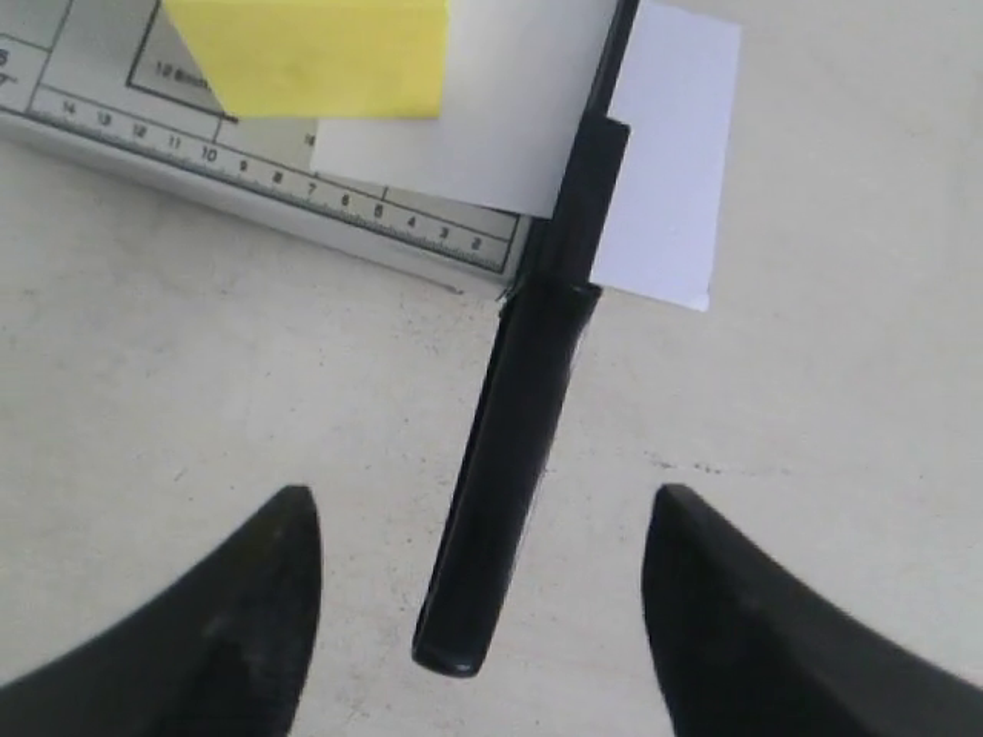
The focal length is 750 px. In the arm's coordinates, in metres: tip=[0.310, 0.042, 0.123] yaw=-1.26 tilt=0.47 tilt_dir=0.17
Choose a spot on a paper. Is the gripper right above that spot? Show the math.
Paper: pixel (524, 57)
Where the gripper would land: (485, 536)
Error right in the picture: about 0.019 m
Error up in the picture: about 0.127 m
Picture right, in the arm's axes = (cos(yaw), sin(yaw)) = (cos(-1.26), sin(-1.26)) = (0.306, -0.952)
Picture up, in the arm's axes = (-sin(yaw), cos(yaw)) = (0.952, 0.306)
Move = error right * picture right + error up * picture up = 0.019 * (0.306, -0.952) + 0.127 * (0.952, 0.306) = (0.127, 0.021) m
New position = tip + move = (0.310, 0.042) + (0.127, 0.021) = (0.437, 0.063) m
Distance to move = sqrt(0.127^2 + 0.021^2) = 0.129 m
Lined up (within 0.02 m)? 0.129 >= 0.02, so no
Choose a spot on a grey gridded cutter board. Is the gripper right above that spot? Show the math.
Grey gridded cutter board: pixel (103, 88)
Where the gripper would land: (485, 536)
Error right in the picture: about -0.102 m
Error up in the picture: about 0.111 m
Picture right, in the arm's axes = (cos(yaw), sin(yaw)) = (cos(-1.26), sin(-1.26)) = (0.306, -0.952)
Picture up, in the arm's axes = (-sin(yaw), cos(yaw)) = (0.952, 0.306)
Move = error right * picture right + error up * picture up = -0.102 * (0.306, -0.952) + 0.111 * (0.952, 0.306) = (0.074, 0.131) m
New position = tip + move = (0.310, 0.042) + (0.074, 0.131) = (0.384, 0.173) m
Distance to move = sqrt(0.074^2 + 0.131^2) = 0.150 m
Lined up (within 0.02 m)? 0.150 >= 0.02, so no
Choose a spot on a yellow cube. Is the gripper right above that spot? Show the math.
Yellow cube: pixel (274, 57)
Where the gripper would land: (485, 536)
Error right in the picture: about -0.048 m
Error up in the picture: about 0.106 m
Picture right, in the arm's axes = (cos(yaw), sin(yaw)) = (cos(-1.26), sin(-1.26)) = (0.306, -0.952)
Picture up, in the arm's axes = (-sin(yaw), cos(yaw)) = (0.952, 0.306)
Move = error right * picture right + error up * picture up = -0.048 * (0.306, -0.952) + 0.106 * (0.952, 0.306) = (0.086, 0.078) m
New position = tip + move = (0.310, 0.042) + (0.086, 0.078) = (0.396, 0.120) m
Distance to move = sqrt(0.086^2 + 0.078^2) = 0.116 m
Lined up (within 0.02 m)? 0.116 >= 0.02, so no
